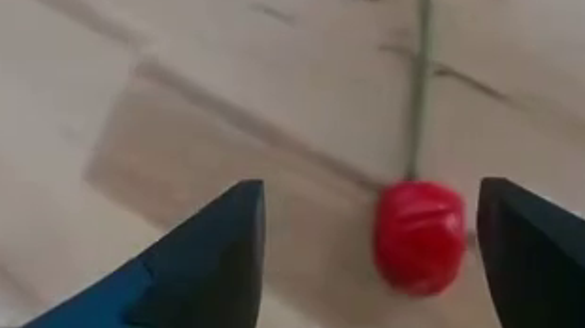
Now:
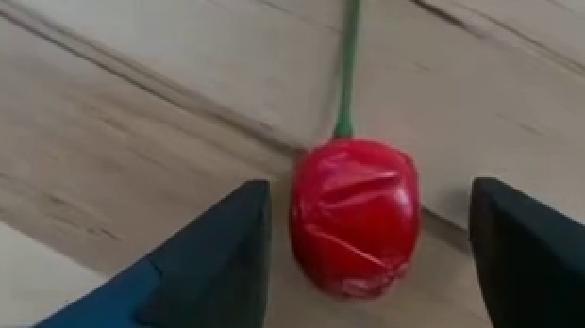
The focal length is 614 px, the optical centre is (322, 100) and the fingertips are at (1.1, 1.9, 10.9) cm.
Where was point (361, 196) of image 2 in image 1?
[424, 221]
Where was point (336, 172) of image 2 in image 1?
[407, 203]
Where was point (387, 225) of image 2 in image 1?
[444, 243]
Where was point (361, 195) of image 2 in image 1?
[424, 220]
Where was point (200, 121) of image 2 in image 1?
[310, 165]
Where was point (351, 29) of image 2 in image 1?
[418, 100]
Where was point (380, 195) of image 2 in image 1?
[439, 221]
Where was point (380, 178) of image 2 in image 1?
[439, 208]
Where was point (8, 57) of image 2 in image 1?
[180, 118]
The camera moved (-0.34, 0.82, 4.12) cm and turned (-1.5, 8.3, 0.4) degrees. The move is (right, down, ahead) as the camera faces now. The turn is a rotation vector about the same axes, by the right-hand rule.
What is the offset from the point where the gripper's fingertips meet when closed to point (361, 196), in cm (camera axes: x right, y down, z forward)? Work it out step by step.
In image 1: (424, 221)
Lens distortion: small
With the camera's turn undone = (424, 221) rotated by (1.5, -8.3, -0.4) degrees = (335, 202)
Disparity in x = 335 - 361 = -26 px
Pixels from centre = 335 - 322 = 13 px
Depth = (focal length * move right - pixels from centre * move ahead) / disparity = (614 * (-0.34) - 13 * 4.12) / (-26) = (-208.76 - 53.56) / (-26) = -262.32 / (-26) = 10.1 cm
Right of the camera = (x - centre x) * depth / focal length = (361 - 322) * 10.1 / 614 = 0.6 cm
Down from the camera = (y - centre y) * depth / focal length = (196 - 100) * 10.1 / 614 = 1.6 cm
From the fingertips = (right, down, depth) - fingertips = (0.6, 1.6, 10.1) - (1.1, 1.9, 10.9) = (-0.5, -0.3, -0.8) cm
Would the fingertips close on that exact spot? yes
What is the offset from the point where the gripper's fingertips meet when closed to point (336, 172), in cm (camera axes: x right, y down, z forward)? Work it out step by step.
In image 1: (407, 203)
Lens distortion: small
With the camera's turn undone = (407, 203) rotated by (1.5, -8.3, -0.4) degrees = (318, 185)
Disparity in x = 318 - 336 = -18 px
Pixels from centre = 318 - 322 = -4 px
Depth = (focal length * move right - pixels from centre * move ahead) / disparity = (614 * (-0.34) - (-4) * 4.12) / (-18) = (-208.76 - (-16.48)) / (-18) = -192.28 / (-18) = 10.7 cm
Right of the camera = (x - centre x) * depth / focal length = (336 - 322) * 10.7 / 614 = 0.2 cm
Down from the camera = (y - centre y) * depth / focal length = (172 - 100) * 10.7 / 614 = 1.3 cm
From the fingertips = (right, down, depth) - fingertips = (0.2, 1.3, 10.7) - (1.1, 1.9, 10.9) = (-0.9, -0.6, -0.2) cm
Would the fingertips close on that exact spot? yes
